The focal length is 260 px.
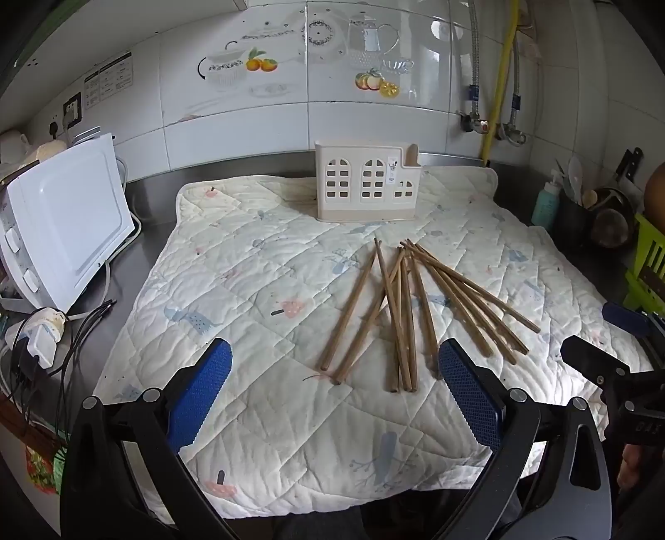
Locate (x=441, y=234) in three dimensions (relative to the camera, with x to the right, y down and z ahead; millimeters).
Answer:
(190, -61, 430)

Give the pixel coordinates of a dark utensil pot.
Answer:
(582, 216)

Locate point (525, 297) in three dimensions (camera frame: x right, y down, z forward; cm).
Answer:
(26.7, 4.0, 28.7)

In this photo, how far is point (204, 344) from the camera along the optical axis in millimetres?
234

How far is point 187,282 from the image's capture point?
0.32 meters

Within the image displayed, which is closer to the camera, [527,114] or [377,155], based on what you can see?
[377,155]

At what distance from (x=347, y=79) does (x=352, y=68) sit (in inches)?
1.08

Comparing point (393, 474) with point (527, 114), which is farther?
point (527, 114)

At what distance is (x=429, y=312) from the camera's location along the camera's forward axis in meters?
0.27

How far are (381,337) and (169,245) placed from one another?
0.40 metres

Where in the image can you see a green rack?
(648, 266)

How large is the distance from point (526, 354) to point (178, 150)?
70.9 centimetres

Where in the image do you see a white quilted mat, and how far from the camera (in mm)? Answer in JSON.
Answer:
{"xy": [249, 290], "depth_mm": 306}

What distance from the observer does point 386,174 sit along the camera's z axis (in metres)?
0.42

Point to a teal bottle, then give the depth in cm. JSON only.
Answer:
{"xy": [545, 204], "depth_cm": 46.4}

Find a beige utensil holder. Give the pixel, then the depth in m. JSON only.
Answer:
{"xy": [367, 184], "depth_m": 0.428}

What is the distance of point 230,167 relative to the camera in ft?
1.58

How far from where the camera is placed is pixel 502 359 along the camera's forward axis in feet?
0.70

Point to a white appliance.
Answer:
(66,220)

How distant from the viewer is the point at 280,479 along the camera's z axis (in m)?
0.14

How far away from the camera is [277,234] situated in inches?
16.75

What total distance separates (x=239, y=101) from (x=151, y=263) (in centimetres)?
36.6

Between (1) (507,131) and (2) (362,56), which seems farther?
(1) (507,131)
